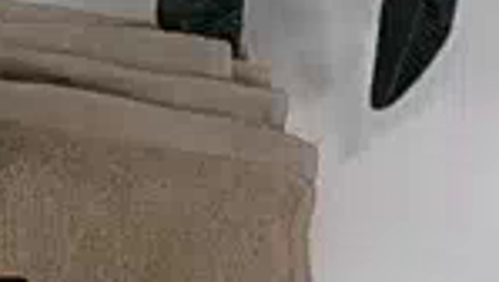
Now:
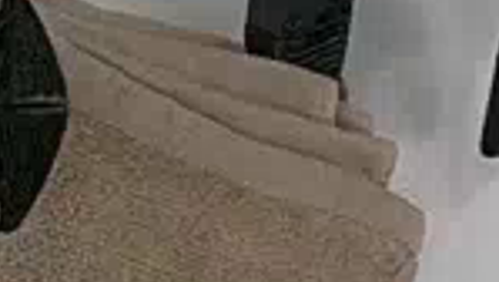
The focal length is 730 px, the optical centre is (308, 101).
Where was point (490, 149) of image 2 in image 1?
[378, 102]
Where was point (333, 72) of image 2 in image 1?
[232, 39]
